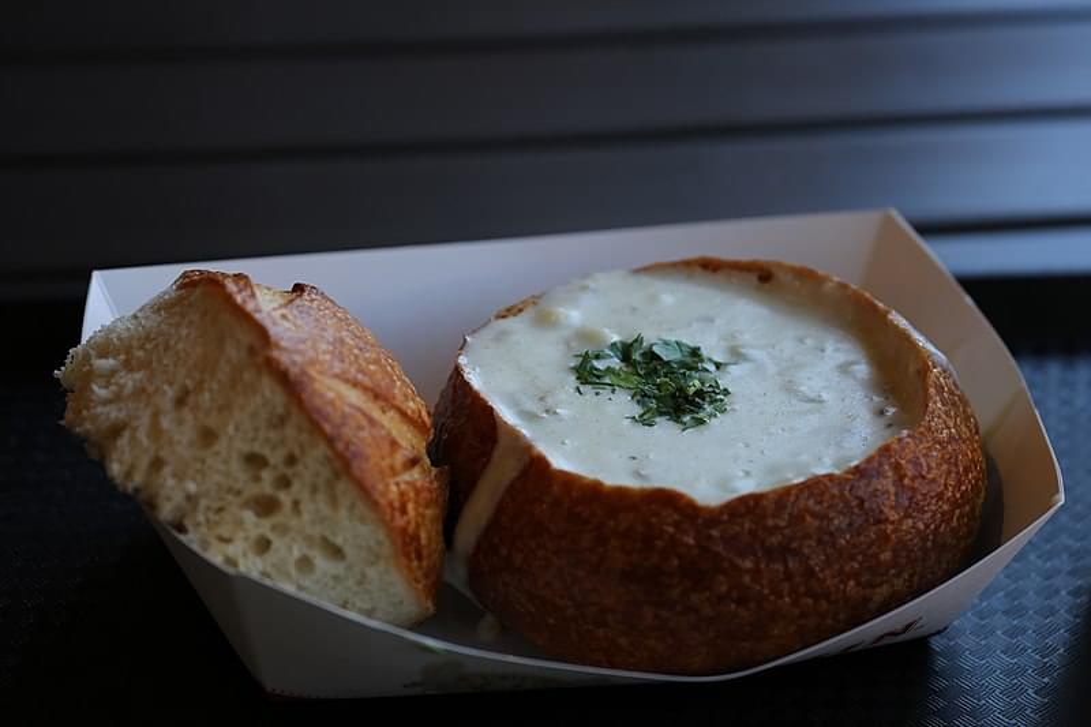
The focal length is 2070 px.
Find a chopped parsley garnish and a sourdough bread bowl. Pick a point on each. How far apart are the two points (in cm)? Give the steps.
Chopped parsley garnish: at (658, 379), depth ≈ 48.9 cm
Sourdough bread bowl: at (712, 475), depth ≈ 45.4 cm
Offset in the image plane ≈ 2.3 cm
Depth offset = 48.9 - 45.4 = 3.5 cm
Distance = sqrt(offset in the image plane^2 + depth offset^2) = sqrt(2.3^2 + 3.5^2) = 4.2 cm
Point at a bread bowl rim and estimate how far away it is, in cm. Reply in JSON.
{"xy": [761, 272], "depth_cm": 53.7}
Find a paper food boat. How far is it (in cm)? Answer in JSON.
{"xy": [527, 266], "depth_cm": 58.2}
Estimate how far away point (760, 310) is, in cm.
52.5
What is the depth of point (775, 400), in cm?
48.2
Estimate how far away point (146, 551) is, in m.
0.508
